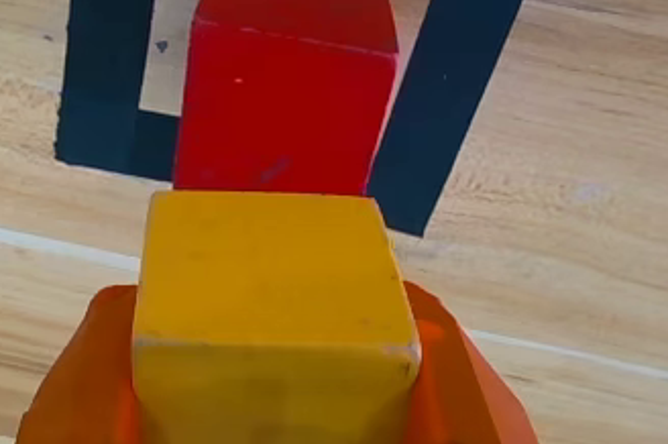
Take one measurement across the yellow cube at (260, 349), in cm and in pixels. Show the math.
Real size ≈ 4.0 cm
Edges: (133, 349), (418, 349)
Apparent size = 418 - 133 = 285 px
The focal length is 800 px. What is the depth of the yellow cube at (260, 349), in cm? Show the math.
Depth = focal length * real size / apparent size = 800 * 4.0 / 285 = 11.2 cm
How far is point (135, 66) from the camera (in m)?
0.20
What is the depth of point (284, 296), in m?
0.12
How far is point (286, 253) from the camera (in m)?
0.13
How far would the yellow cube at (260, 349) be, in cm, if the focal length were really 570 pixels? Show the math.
Depth = focal length * real size / apparent size = 570 * 4.0 / 285 = 8.0 cm
